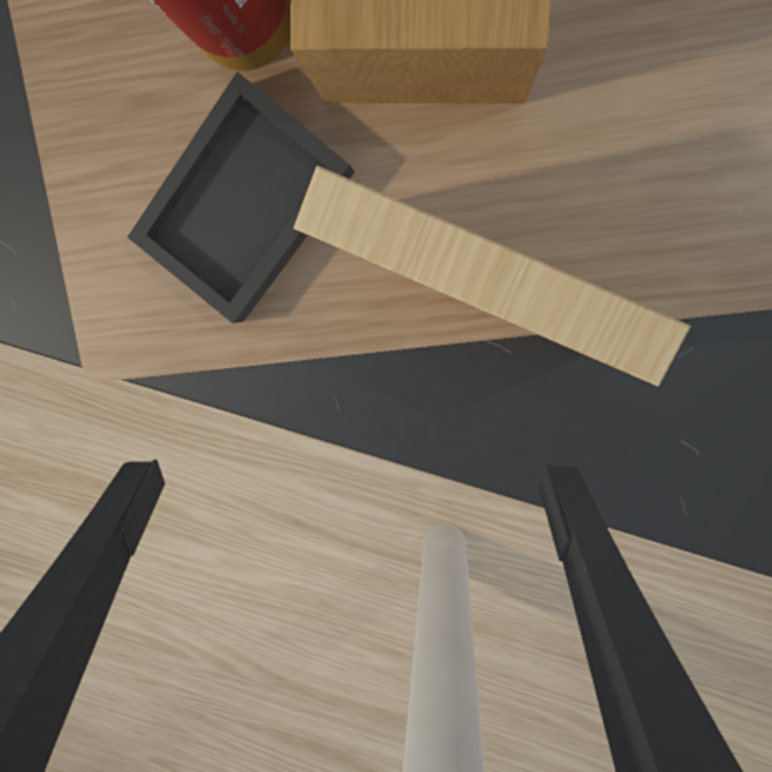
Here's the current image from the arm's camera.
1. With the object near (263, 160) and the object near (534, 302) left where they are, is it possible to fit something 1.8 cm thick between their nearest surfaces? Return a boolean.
false
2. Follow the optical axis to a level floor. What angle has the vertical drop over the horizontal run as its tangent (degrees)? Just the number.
79
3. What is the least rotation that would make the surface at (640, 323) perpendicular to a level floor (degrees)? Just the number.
90
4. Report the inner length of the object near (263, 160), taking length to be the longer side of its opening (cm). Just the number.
7.4
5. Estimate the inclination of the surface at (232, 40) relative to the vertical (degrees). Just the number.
0
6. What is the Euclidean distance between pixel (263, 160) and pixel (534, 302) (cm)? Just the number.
14.7
